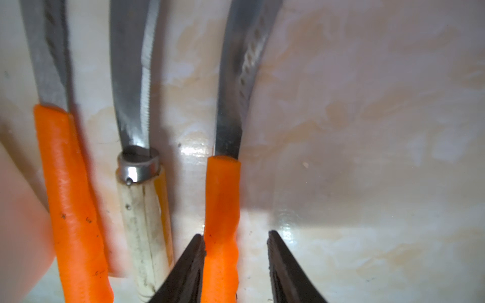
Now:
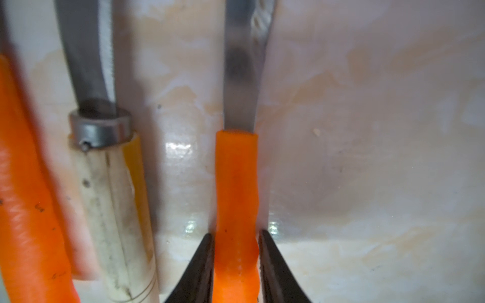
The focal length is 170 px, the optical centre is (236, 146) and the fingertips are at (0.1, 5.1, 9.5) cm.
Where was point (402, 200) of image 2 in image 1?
[387, 220]
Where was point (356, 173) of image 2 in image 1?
[343, 196]
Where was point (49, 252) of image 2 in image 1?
[94, 254]
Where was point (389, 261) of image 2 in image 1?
[382, 273]
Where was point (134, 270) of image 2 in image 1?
[159, 272]
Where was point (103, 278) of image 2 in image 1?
[134, 277]
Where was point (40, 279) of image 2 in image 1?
[86, 275]
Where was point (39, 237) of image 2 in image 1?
[87, 242]
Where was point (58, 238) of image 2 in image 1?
[100, 243]
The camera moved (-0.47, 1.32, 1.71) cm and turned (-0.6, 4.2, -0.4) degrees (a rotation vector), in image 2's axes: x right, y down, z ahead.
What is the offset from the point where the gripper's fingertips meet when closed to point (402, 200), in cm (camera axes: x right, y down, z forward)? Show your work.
In image 1: (387, 220)
Lens distortion: small
Corrected for the turn = (387, 220) rotated by (0.6, -4.2, 0.4) degrees = (365, 215)
Parallax in x = 365 − 402 = -37 px
Pixels from centre = 365 − 236 = 129 px
Depth = (focal length × move right − pixels from centre × move ahead) ÷ parallax = (170 × (-0.47) − 129 × 1.71) ÷ (-37) = (-79.9 − 220.59) ÷ (-37) = -300.49 ÷ (-37) = 8.1 cm
Right of the camera ≈ 8.0 cm
Down from the camera ≈ 2.4 cm
Offset = (right, down, depth) − fingertips = (8.0, 2.4, 8.1) − (0.1, 5.1, 9.5) = (7.9, -2.7, -1.4) cm
Between the fingers? no
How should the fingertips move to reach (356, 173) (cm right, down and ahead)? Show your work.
In image 1: (343, 196)
Lens distortion: small
Corrected for the turn = (343, 196) rotated by (0.6, -4.2, 0.4) degrees = (326, 193)
Parallax in x = 326 − 356 = -30 px
Pixels from centre = 326 − 236 = 90 px
Depth = (focal length × move right − pixels from centre × move ahead) ÷ parallax = (170 × (-0.47) − 90 × 1.71) ÷ (-30) = (-79.9 − 153.9) ÷ (-30) = -233.8 ÷ (-30) = 7.8 cm
Right of the camera = (x − centre x) × depth ÷ focal length = (356 − 236) × 7.8 ÷ 170 = 5.5 cm
Down from the camera = (y − centre y) × depth ÷ focal length = (173 − 146) × 7.8 ÷ 170 = 1.2 cm
Offset = (right, down, depth) − fingertips = (5.5, 1.2, 7.8) − (0.1, 5.1, 9.5) = (5.4, -3.9, -1.7) cm
Between the fingers? no
